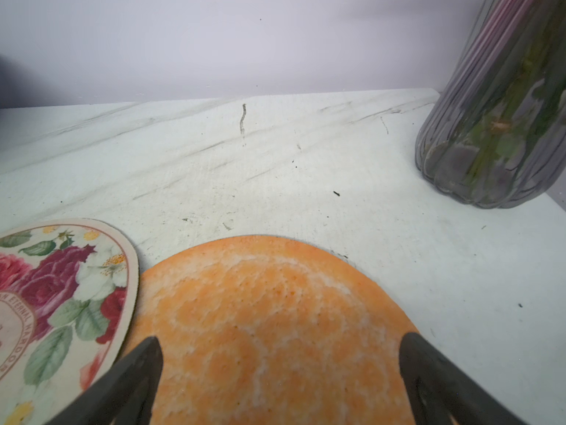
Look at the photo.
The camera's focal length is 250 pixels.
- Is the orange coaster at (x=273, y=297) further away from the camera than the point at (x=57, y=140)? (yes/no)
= No.
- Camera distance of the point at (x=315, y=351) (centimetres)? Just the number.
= 14.3
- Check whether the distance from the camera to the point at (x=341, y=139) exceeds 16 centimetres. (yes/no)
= Yes.
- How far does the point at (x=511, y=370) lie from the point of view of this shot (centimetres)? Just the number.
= 14.3
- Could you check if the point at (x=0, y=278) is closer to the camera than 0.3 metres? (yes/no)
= Yes.
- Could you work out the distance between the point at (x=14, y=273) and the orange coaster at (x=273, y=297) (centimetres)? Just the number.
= 19.1
